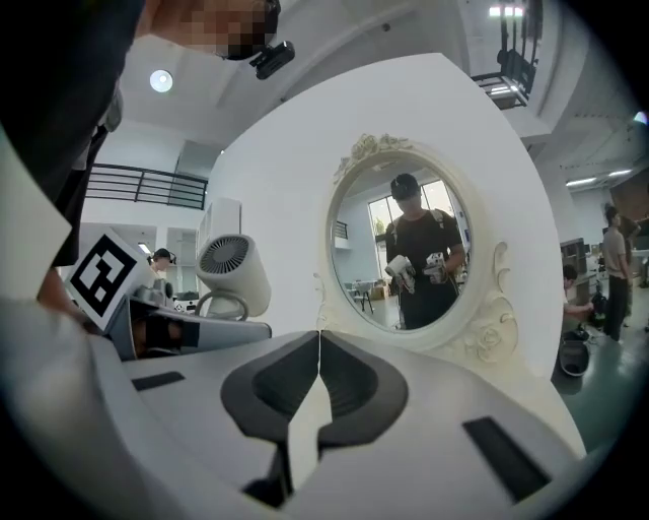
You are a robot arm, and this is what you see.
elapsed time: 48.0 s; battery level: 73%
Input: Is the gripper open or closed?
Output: The gripper looks closed or nearly closed, with its dark fingertips almost touching and a pale strip between their lower parts.
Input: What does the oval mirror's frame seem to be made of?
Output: It seems to be made of moulded plastic or resin in an off-white colour.
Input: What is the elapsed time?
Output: The elapsed time is 48.0 s.
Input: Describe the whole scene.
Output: A wide fisheye view shows a gripper in front of a white panel with an ornate oval mirror, which reflects a person in a black cap and dark shirt holding devices. To the left are a white cylindrical device with a round vent and a black-and-white square marker. Other people and an indoor space with railings are visible in the background.
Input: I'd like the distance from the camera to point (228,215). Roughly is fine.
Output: About 1.18 metres
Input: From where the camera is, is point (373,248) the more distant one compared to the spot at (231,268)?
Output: Yes
